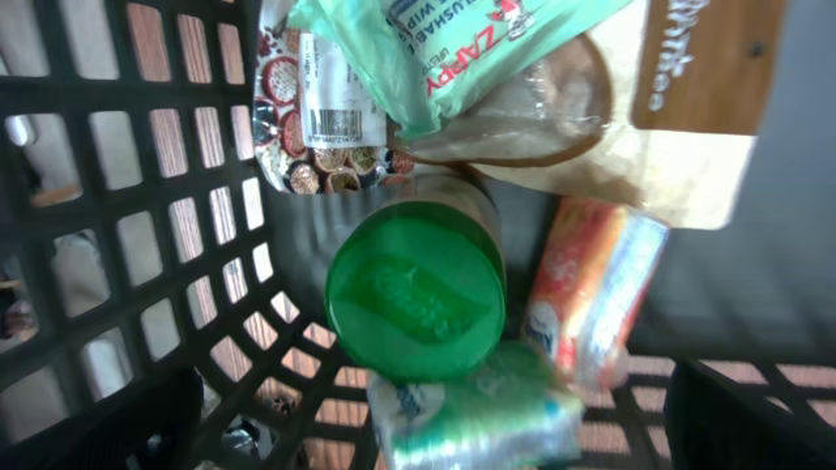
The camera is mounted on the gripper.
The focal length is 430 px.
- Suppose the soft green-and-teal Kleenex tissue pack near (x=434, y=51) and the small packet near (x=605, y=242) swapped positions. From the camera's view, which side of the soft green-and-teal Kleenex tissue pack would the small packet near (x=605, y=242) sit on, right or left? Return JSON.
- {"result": "left"}
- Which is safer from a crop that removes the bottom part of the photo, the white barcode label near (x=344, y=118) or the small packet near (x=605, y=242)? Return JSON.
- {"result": "the white barcode label"}
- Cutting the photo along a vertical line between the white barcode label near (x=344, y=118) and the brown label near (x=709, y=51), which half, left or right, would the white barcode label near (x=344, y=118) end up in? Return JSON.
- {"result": "left"}
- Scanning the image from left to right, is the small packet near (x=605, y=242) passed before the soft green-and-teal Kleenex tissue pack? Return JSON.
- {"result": "no"}
